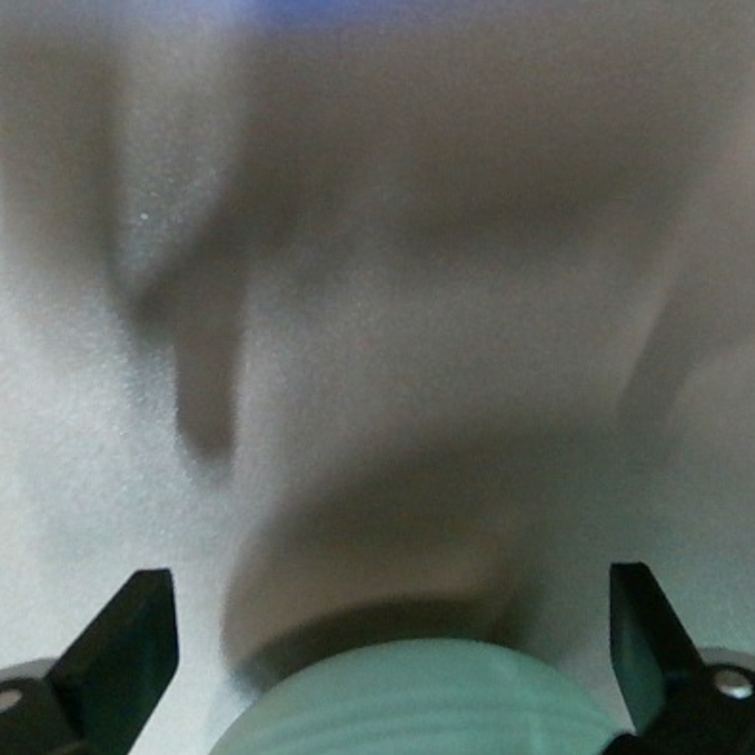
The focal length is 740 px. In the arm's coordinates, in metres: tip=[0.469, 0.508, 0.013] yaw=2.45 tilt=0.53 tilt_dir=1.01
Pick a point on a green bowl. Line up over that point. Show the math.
Green bowl: at (420, 704)
Where the gripper would land: (394, 525)
Error right in the picture ≈ 0.004 m
Error up in the picture ≈ -0.015 m
Picture right, in the arm's axes = (cos(yaw), sin(yaw)) = (cos(2.45), sin(2.45)) = (-0.770, 0.638)
Picture up, in the arm's axes = (-sin(yaw), cos(yaw)) = (-0.638, -0.770)
Move = error right × picture right + error up × picture up = 0.004 × (-0.770, 0.638) + (-0.015) × (-0.638, -0.770) = (0.006, 0.014) m
New position = tip + move = (0.469, 0.508) + (0.006, 0.014) = (0.475, 0.522) m
Length of the move = √(0.006² + 0.014²) = 0.015 m
Lined up before moving (within 0.02 m)? 0.015 < 0.02, so yes
